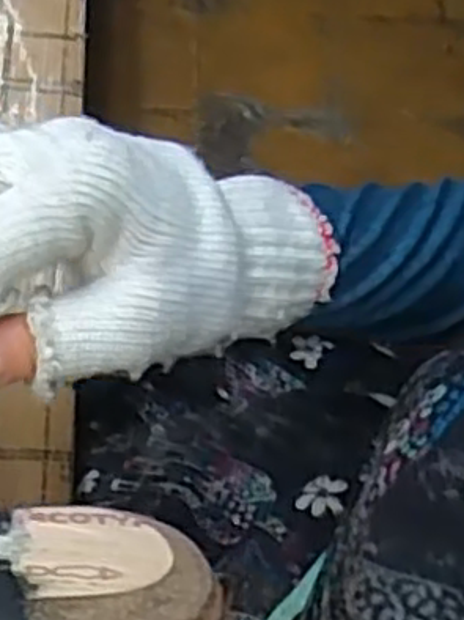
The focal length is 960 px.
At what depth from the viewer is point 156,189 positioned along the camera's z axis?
0.930ft

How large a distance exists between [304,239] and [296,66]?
4.179ft

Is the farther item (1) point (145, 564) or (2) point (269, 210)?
(2) point (269, 210)

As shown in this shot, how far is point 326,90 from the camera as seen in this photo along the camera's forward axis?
1.54m

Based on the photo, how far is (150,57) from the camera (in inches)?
58.59

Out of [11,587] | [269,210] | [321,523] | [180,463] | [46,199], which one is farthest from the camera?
[180,463]

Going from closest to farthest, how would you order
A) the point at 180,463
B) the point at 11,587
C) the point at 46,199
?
the point at 11,587
the point at 46,199
the point at 180,463

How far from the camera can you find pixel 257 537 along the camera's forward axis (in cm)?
40.3

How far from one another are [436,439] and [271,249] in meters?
0.10

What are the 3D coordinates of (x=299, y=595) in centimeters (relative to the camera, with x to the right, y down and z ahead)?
(2.5, 10.9, 38.6)

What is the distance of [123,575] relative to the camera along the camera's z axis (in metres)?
0.24

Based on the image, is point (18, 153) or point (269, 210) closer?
point (18, 153)

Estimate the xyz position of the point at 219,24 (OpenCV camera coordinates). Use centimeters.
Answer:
(-2.0, -46.5, 154.9)

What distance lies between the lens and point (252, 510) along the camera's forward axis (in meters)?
0.46

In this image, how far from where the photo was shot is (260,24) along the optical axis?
1.56m

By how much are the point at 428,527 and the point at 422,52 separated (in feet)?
4.93

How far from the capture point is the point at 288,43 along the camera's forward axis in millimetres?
1567

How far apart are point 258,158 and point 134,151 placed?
1210mm

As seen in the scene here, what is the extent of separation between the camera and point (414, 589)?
22.8 cm

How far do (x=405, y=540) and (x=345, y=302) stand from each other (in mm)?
128

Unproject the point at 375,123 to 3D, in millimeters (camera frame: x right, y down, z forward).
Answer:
(222, -294, 1538)

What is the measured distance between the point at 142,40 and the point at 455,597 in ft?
4.52

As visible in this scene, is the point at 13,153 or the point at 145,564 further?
the point at 13,153
